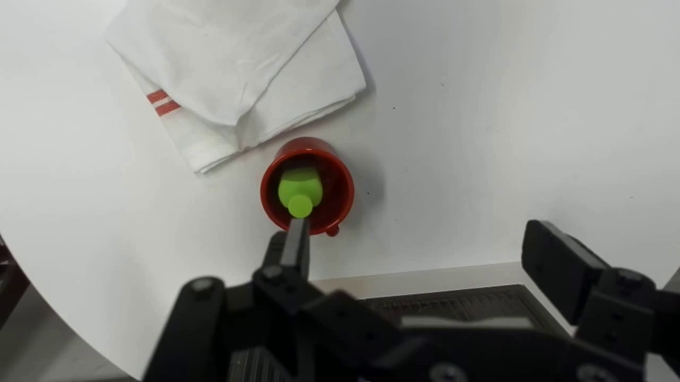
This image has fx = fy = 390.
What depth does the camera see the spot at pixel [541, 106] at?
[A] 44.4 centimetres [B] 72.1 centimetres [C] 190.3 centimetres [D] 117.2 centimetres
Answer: [A]
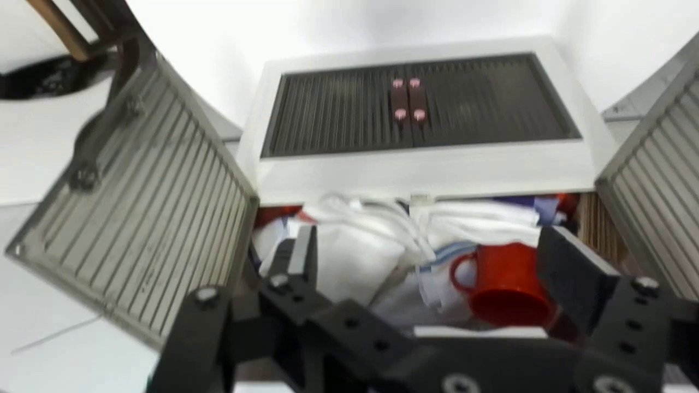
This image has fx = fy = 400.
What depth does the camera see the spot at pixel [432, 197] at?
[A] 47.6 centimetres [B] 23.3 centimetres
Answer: [A]
